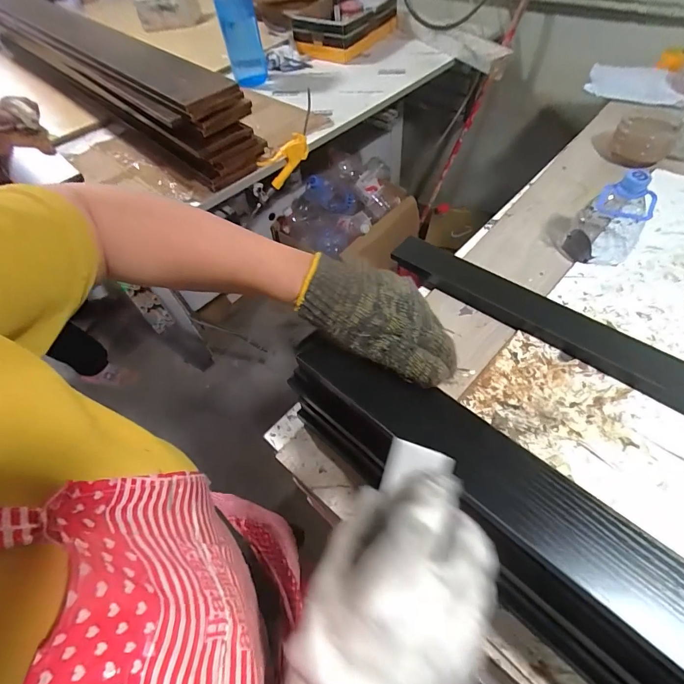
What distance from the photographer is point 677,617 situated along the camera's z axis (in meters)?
0.215

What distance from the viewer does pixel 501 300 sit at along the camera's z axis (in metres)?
0.553

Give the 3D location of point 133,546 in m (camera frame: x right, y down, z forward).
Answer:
(-0.103, 0.102, 0.190)

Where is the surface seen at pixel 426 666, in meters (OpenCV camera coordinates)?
(0.039, 0.150, 0.177)

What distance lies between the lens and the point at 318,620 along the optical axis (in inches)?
7.74

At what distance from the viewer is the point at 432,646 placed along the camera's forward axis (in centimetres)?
17.9

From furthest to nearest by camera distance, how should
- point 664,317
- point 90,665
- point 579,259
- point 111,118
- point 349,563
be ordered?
point 111,118 → point 579,259 → point 664,317 → point 349,563 → point 90,665

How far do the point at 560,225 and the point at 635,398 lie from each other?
13.10 inches

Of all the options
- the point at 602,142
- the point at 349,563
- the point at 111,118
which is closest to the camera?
the point at 349,563

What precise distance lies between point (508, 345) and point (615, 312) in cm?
16.6

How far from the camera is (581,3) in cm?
102.7

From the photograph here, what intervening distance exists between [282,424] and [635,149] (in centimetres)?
80.2

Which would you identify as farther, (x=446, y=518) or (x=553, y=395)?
(x=553, y=395)

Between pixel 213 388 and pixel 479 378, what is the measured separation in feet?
4.745

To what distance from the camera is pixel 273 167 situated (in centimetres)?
92.9

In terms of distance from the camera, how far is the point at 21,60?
148.0cm

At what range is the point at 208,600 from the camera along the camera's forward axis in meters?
0.200

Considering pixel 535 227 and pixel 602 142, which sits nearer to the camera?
pixel 535 227

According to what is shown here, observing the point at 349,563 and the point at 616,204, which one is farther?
the point at 616,204

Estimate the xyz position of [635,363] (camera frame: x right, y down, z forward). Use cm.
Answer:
(36.4, 2.7, 47.4)

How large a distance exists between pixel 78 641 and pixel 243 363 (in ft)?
5.214

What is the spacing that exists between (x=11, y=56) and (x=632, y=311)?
2.217 metres

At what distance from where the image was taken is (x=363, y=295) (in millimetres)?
295
